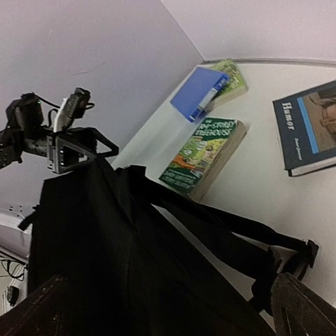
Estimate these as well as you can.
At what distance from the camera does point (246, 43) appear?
26.1 inches
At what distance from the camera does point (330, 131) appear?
13.4 inches
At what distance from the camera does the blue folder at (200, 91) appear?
25.5 inches
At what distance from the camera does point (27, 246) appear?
30.4 inches
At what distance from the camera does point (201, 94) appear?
24.8 inches
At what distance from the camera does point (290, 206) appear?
13.9 inches
